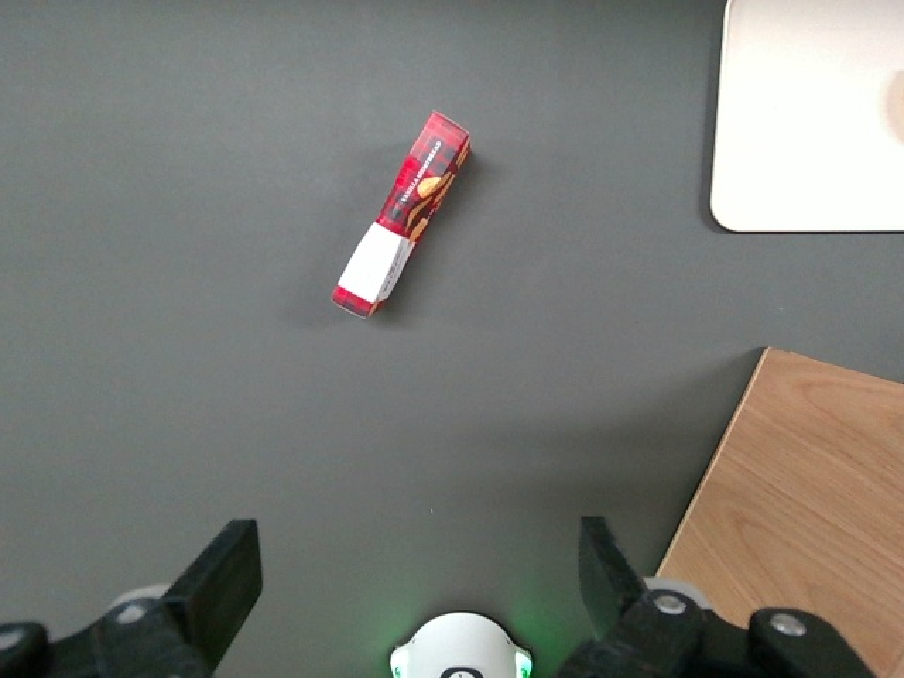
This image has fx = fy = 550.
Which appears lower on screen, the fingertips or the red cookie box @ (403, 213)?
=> The fingertips.
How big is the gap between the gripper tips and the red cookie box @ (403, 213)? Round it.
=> 41 cm.
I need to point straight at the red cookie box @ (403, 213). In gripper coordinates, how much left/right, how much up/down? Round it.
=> Left by 4 cm, up by 12 cm.
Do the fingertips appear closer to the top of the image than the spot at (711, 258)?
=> No.
